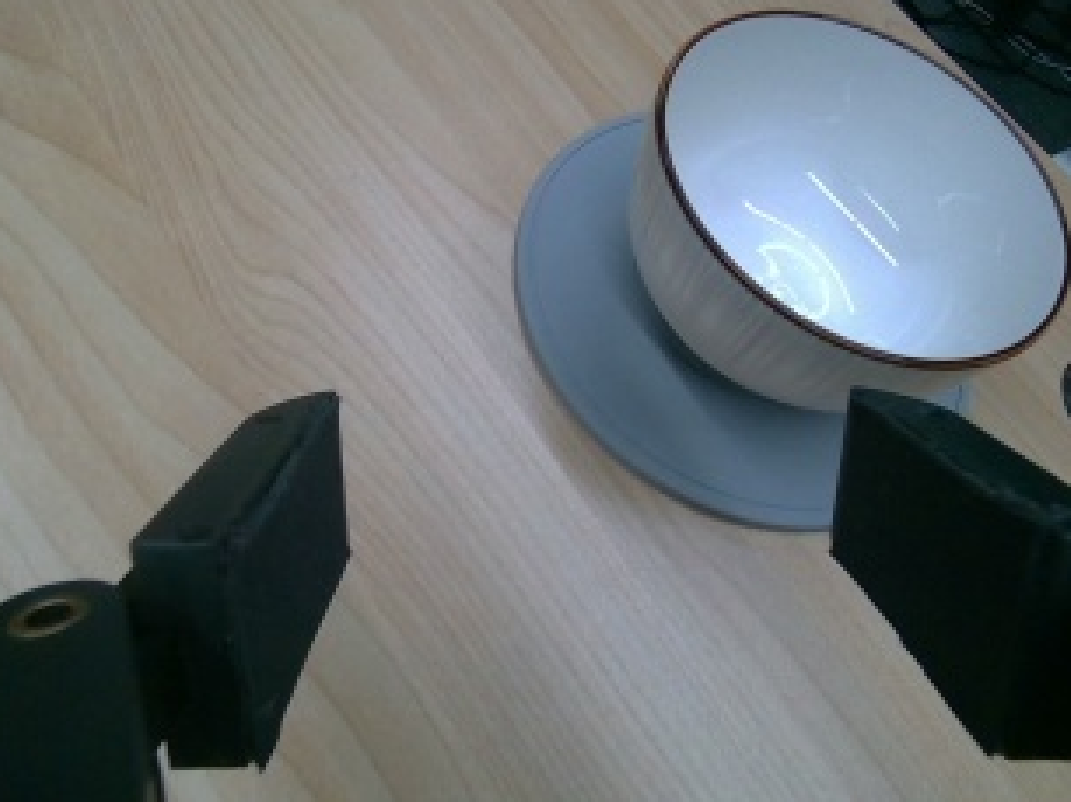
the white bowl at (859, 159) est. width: 4.5 inches.
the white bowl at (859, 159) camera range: 8.4 inches.
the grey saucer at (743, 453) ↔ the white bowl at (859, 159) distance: 3.5 inches.
